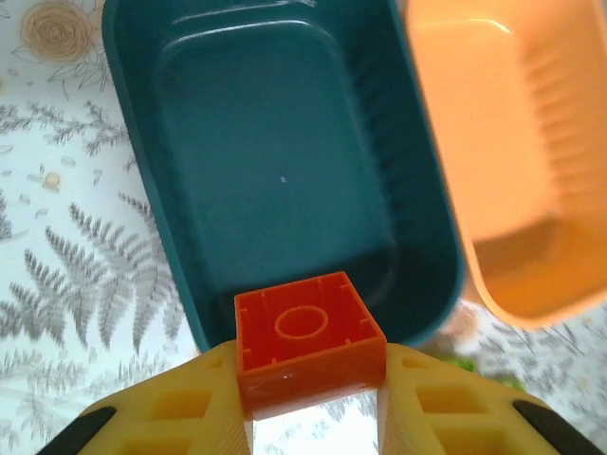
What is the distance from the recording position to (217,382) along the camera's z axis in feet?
0.237

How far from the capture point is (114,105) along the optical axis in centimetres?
23.6

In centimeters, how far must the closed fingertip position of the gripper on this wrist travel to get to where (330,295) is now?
1.8

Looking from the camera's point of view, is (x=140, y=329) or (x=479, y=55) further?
(x=479, y=55)

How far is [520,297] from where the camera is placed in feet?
0.900

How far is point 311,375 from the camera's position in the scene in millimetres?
77

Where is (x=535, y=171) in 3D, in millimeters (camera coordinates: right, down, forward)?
(198, -49, 317)

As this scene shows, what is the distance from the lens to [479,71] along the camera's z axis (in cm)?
30.3

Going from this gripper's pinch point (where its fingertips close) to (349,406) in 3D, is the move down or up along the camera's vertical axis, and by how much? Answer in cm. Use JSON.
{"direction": "down", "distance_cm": 9.7}

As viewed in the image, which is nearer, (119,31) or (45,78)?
(119,31)

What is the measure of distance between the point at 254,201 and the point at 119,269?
9.7cm

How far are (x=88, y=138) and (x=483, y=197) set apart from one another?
29.4 centimetres

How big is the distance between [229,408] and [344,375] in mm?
26

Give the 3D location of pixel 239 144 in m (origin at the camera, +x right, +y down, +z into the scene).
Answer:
(-0.046, -0.057, 0.253)

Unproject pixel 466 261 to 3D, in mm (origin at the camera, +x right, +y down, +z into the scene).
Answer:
(96, 20, 221)

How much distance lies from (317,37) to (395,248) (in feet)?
0.538

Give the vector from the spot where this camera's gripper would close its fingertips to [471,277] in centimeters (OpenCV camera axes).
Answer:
(9.8, -0.5, 12.8)

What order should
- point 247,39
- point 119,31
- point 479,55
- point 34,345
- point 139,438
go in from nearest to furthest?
point 139,438
point 119,31
point 34,345
point 247,39
point 479,55

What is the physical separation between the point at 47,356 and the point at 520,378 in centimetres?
35.5

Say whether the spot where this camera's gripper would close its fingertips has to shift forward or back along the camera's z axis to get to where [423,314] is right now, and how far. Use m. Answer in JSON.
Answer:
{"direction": "forward", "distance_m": 0.134}

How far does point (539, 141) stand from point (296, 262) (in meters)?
0.236

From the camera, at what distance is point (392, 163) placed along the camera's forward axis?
0.825ft

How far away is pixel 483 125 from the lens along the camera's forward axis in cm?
30.4

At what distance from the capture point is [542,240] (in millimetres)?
317

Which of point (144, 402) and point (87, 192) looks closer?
point (144, 402)

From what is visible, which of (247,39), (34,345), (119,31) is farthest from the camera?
(247,39)

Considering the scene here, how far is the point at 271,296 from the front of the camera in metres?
0.098
